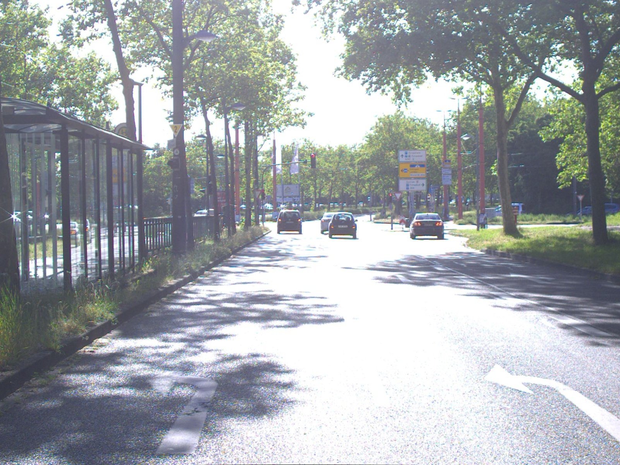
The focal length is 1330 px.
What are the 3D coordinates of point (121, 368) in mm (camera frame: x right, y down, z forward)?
(-1780, 1272, 12510)

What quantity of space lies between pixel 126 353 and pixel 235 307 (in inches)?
247

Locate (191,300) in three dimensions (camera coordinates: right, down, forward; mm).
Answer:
(-1937, 1098, 21672)

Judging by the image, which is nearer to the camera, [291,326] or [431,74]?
[291,326]

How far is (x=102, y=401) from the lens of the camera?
34.0ft

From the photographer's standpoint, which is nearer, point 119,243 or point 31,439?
point 31,439

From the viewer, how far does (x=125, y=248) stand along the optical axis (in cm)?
2203

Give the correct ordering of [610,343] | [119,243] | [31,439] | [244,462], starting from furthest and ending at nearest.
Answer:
[119,243], [610,343], [31,439], [244,462]

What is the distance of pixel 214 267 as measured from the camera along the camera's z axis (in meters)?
31.7

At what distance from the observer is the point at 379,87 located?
57.9 meters

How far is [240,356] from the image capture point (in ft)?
44.0

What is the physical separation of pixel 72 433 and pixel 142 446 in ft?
2.40

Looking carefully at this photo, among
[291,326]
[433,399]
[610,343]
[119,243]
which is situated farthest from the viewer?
[119,243]

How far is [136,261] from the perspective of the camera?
23371 millimetres

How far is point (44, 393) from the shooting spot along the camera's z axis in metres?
10.8

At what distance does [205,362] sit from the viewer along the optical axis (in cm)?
1303

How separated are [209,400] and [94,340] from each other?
13.8 ft

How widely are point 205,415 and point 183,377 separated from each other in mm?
2229

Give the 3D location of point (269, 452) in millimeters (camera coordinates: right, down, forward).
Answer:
(-253, 1360, 8269)

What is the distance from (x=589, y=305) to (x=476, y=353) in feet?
24.8

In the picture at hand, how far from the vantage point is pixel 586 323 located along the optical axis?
58.5 ft

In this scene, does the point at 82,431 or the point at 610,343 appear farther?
the point at 610,343

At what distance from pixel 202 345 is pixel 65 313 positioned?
1546mm
